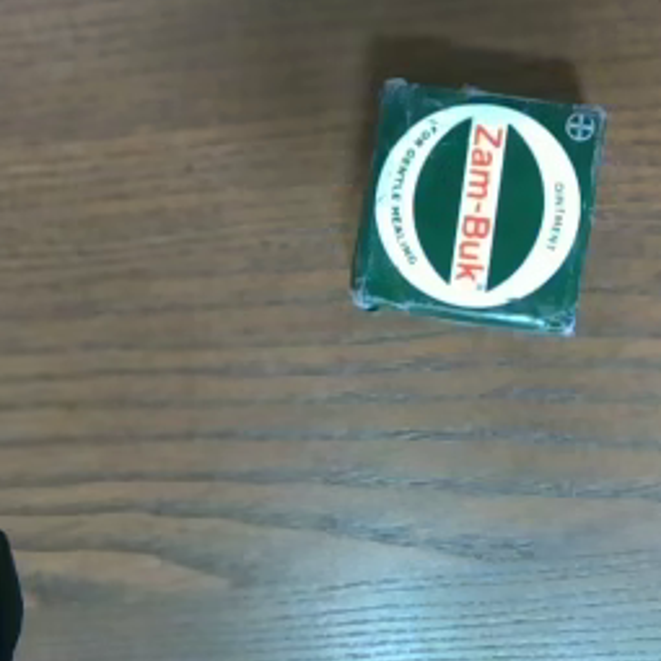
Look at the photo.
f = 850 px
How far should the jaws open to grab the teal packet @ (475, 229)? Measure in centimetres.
6.1

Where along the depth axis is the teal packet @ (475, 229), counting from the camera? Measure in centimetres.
23.0

